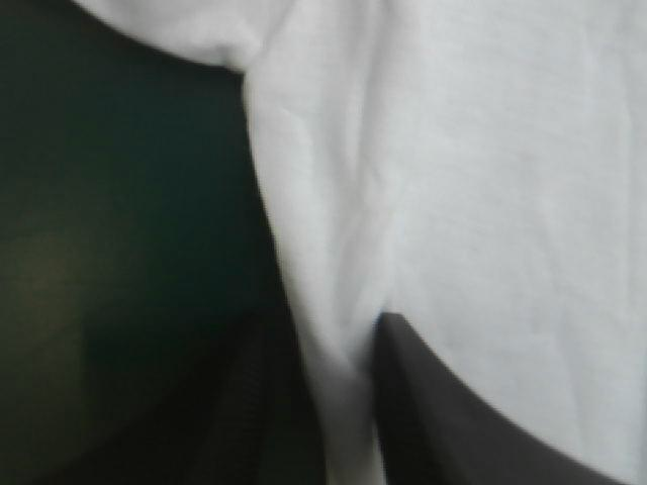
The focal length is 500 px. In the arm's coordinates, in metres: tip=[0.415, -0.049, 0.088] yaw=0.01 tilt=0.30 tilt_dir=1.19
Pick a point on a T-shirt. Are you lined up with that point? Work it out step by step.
T-shirt: at (450, 149)
Going straight down, the gripper lands at: (326, 348)
Gap right in the image ~ 0.032 m
Gap up in the image ~ 0.047 m
Image right, in the arm's axes = (cos(yaw), sin(yaw)) = (cos(0.01), sin(0.01)) = (1.000, 0.010)
Image up, in the arm's axes = (-sin(yaw), cos(yaw)) = (-0.010, 1.000)
Move = gap right * image right + gap up * image up = 0.032 * (1.000, 0.010) + 0.047 * (-0.010, 1.000) = (0.032, 0.047) m
New position = tip + move = (0.415, -0.049) + (0.032, 0.047) = (0.447, -0.002) m
Distance to move = sqrt(0.032**2 + 0.047**2) = 0.057 m
Lined up (within 0.02 m)? 0.057 >= 0.02, so no
